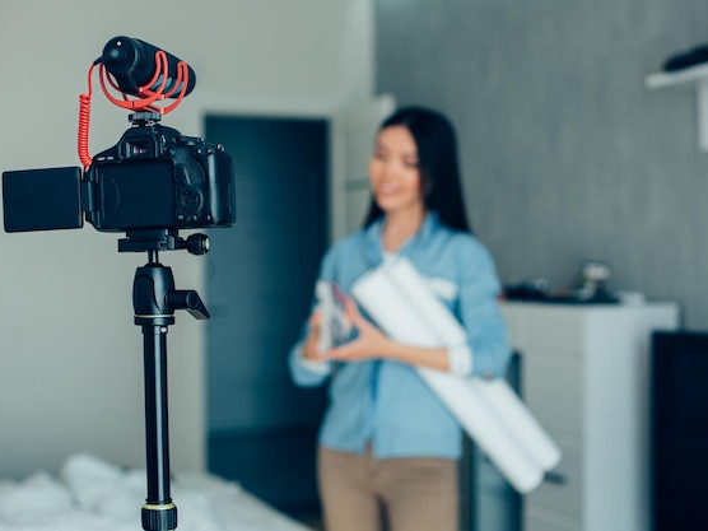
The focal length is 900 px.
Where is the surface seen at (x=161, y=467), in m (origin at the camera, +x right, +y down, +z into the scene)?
(-0.22, 0.23, 1.03)

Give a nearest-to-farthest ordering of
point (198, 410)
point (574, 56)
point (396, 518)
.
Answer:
point (396, 518), point (574, 56), point (198, 410)

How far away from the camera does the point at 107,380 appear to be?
306cm

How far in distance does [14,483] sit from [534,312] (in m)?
1.45

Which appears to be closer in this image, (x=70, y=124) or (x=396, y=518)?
(x=70, y=124)

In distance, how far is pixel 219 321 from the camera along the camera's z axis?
17.9 ft

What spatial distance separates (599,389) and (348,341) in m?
0.91

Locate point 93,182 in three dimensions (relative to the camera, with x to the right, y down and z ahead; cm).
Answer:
(-29, -9, 102)

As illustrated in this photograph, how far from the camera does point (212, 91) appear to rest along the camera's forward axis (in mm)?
3856

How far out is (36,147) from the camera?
6.88ft

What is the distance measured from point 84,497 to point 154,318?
2.54 feet

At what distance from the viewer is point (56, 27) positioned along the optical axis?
2.25 meters

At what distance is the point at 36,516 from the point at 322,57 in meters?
2.92

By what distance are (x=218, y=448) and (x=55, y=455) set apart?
2.21m

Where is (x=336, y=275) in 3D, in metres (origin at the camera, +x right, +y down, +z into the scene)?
(-0.04, 0.02, 1.93)

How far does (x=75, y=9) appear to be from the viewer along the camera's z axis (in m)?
2.32

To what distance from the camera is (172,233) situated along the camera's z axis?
1.04 m

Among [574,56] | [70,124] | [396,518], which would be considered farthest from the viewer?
[574,56]

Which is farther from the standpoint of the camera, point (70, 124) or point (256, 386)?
point (256, 386)

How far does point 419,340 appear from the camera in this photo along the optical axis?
1.86 m

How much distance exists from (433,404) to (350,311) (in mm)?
246

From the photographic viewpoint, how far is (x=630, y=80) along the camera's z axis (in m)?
2.69
